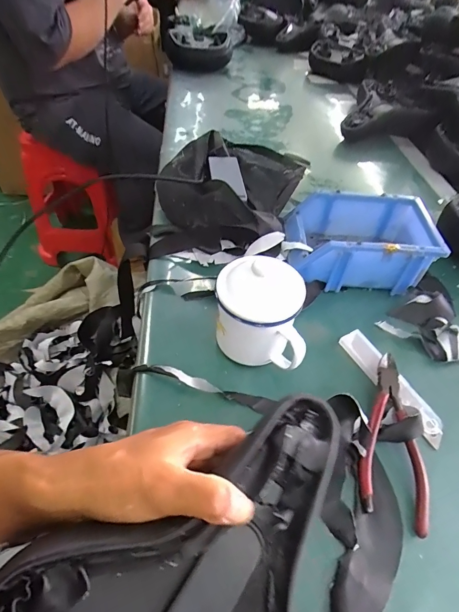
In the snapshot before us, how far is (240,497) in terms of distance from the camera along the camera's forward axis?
0.645 ft

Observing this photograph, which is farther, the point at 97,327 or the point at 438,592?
the point at 97,327

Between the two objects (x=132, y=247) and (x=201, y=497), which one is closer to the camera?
(x=201, y=497)

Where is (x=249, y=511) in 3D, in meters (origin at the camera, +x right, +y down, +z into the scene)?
(0.011, 0.111, 0.196)

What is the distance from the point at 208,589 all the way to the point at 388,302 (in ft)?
1.25

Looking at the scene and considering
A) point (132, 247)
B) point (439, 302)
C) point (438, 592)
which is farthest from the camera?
point (132, 247)

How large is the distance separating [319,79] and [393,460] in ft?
3.93

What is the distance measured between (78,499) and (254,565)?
0.334 ft

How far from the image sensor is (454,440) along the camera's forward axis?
1.144ft

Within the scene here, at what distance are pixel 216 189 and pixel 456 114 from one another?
53.1 cm

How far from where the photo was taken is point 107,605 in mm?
185

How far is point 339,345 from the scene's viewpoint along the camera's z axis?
0.41 meters

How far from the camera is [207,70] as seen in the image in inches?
44.95

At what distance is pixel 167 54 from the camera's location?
73.08 inches

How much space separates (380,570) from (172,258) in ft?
1.29

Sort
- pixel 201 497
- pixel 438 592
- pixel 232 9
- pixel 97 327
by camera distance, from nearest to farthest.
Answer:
pixel 201 497
pixel 438 592
pixel 97 327
pixel 232 9

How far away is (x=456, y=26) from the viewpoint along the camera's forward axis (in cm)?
83.5

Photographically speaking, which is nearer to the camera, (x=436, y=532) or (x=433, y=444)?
(x=436, y=532)

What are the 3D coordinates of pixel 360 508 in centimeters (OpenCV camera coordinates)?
(10.9, 16.9, 30.2)

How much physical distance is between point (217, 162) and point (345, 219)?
22.1 centimetres

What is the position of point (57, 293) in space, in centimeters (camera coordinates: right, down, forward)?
(-43.9, -3.2, 92.6)

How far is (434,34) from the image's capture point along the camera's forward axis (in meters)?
0.86

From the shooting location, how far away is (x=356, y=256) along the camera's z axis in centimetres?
42.9
